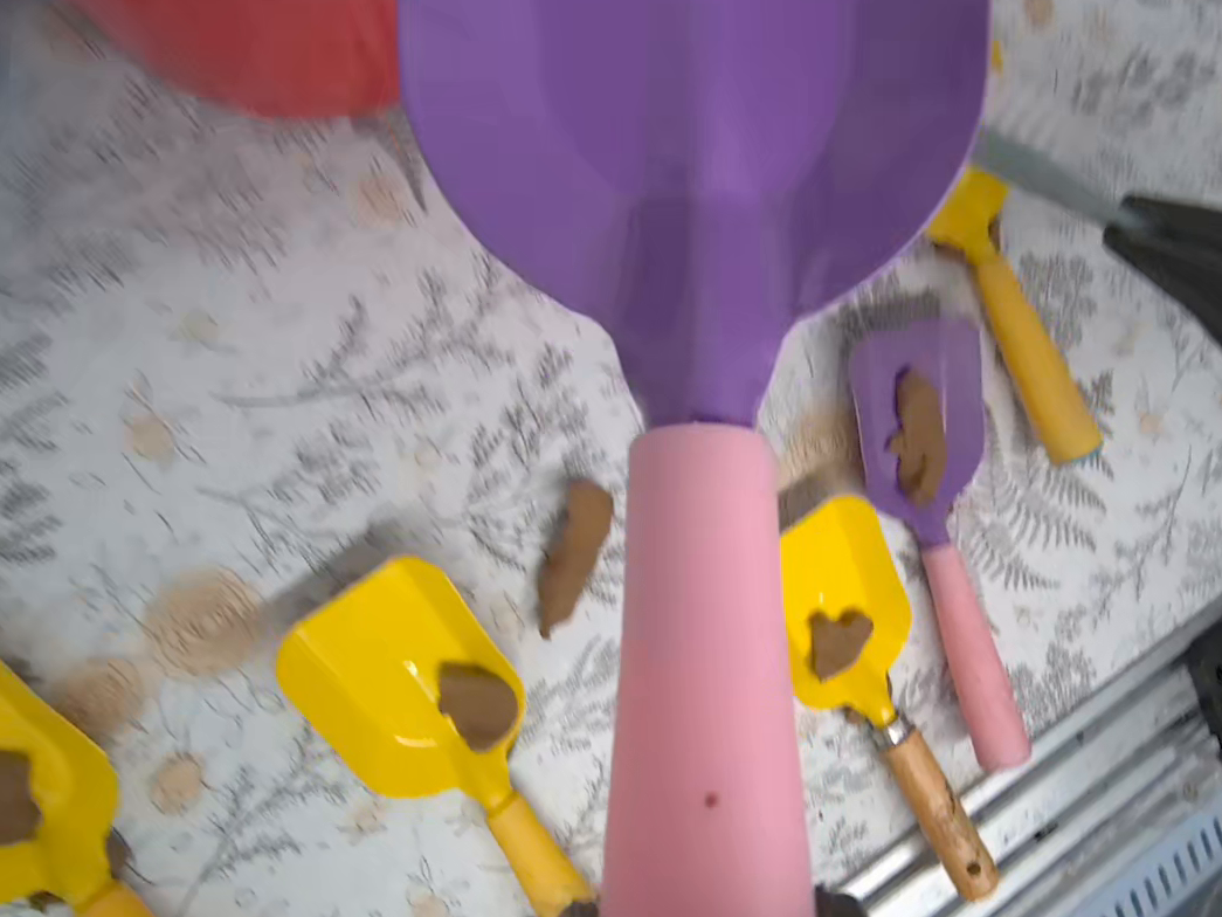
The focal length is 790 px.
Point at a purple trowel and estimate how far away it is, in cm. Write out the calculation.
Position in the image: (938, 346)
Edge pixels: (909, 325), (955, 688)
Apparent span = sqrt((955 - 909)^2 + (688 - 325)^2) = 366 px
True span: about 16.3 cm
Depth = focal length * true span / apparent span = 790 * 16.3 / 366 = 35.2 cm
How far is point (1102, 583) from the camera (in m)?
0.429
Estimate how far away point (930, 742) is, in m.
0.395
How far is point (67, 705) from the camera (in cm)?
28.1
